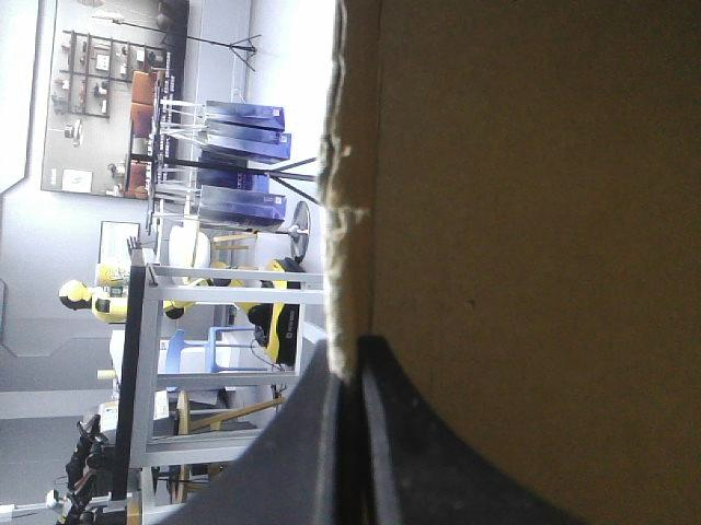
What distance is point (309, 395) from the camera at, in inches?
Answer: Approx. 3.6 inches
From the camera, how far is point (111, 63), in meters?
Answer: Approx. 5.817 meters
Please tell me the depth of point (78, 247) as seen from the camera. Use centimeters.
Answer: Approx. 543.2 centimeters
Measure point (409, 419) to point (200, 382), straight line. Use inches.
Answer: Approx. 113.8 inches
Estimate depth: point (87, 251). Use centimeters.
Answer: Approx. 545.6 centimeters
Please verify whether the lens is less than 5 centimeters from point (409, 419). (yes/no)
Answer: No
